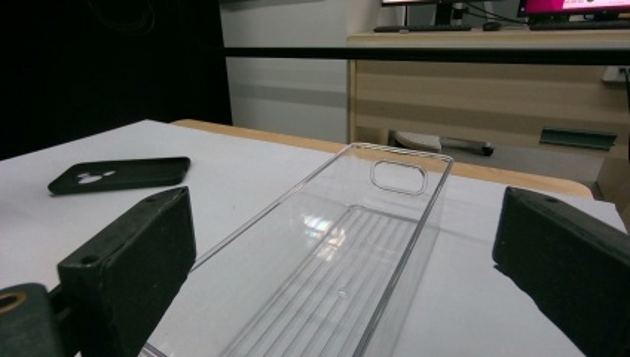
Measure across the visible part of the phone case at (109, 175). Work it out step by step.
Real span ≈ 17.9 cm
Edge pixels: (53, 180), (188, 169)
Span in the image = √((188 - 53)² + (180 - 169)²) = 135 px
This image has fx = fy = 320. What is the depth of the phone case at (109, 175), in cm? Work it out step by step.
Depth = focal length × real span / span in the image = 320 × 17.9 / 135 = 42.4 cm
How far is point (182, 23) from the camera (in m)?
1.44
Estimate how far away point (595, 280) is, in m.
0.07
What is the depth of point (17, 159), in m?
0.53
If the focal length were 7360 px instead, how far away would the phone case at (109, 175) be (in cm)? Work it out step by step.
Depth = focal length × real span / span in the image = 7360 × 17.9 / 135 = 975.9 cm
